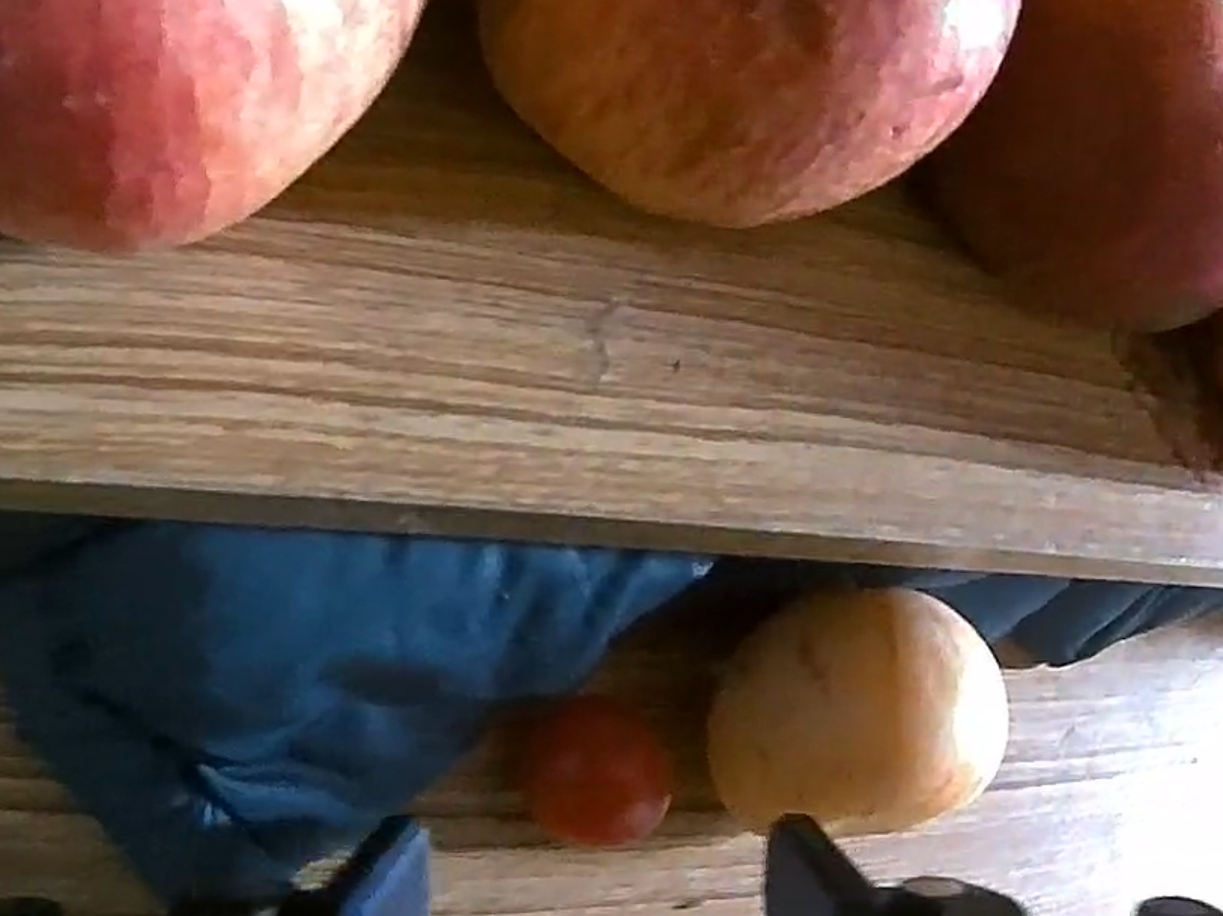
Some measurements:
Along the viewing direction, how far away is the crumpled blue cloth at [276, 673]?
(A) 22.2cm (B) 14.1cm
(B)
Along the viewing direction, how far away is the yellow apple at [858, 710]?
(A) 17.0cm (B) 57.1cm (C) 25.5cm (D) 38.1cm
(A)
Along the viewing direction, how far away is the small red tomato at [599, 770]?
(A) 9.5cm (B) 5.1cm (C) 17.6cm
(C)
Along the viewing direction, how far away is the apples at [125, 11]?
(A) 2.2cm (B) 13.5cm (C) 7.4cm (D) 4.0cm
(C)
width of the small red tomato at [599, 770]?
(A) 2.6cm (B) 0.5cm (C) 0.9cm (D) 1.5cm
(A)
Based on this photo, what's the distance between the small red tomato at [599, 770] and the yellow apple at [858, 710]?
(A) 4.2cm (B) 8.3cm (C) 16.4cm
(A)
